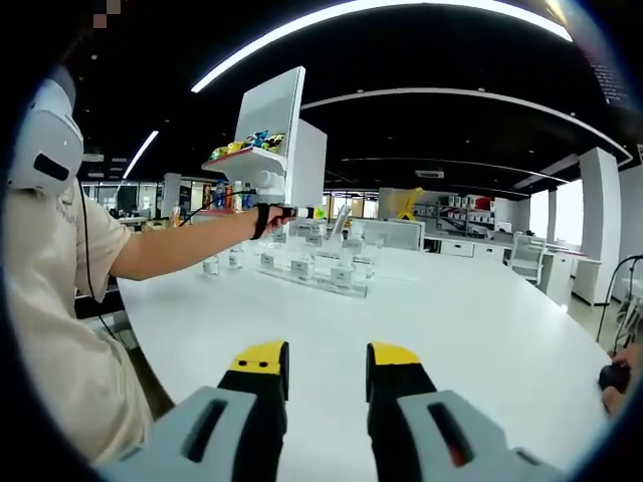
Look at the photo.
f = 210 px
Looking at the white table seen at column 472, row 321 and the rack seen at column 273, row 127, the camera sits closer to the white table.
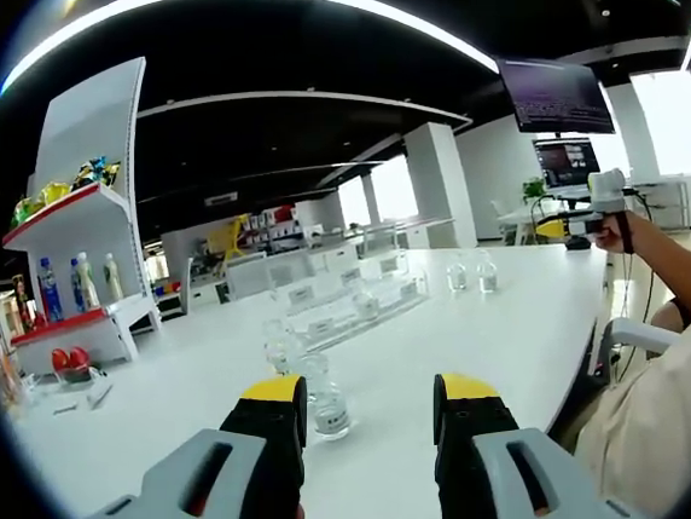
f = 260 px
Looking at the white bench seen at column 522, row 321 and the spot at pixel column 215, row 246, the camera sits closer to the white bench seen at column 522, row 321.
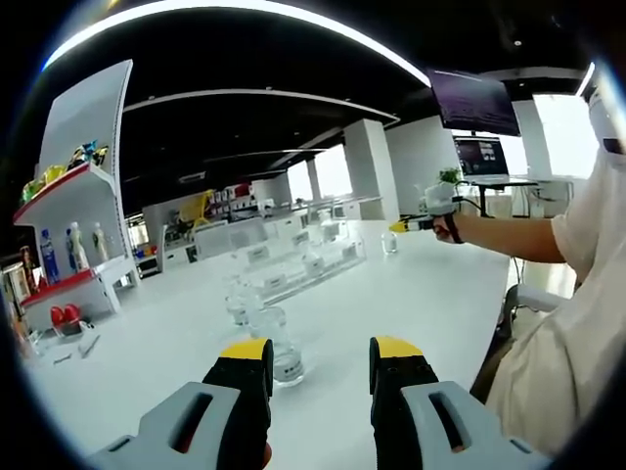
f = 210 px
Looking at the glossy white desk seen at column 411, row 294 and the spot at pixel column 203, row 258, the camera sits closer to the glossy white desk seen at column 411, row 294.
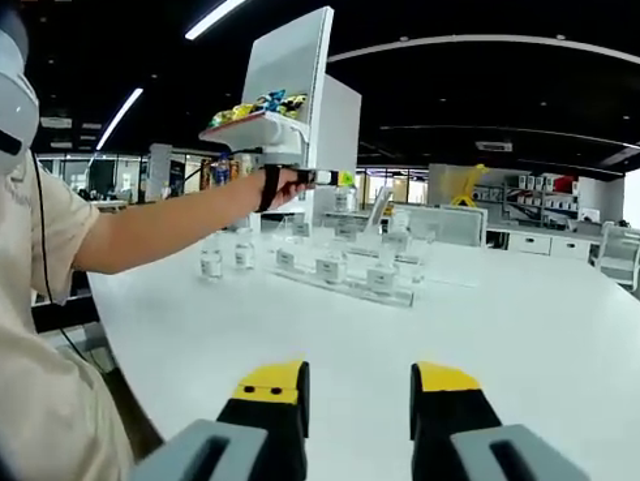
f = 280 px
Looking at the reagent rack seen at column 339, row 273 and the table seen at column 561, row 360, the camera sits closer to the table.
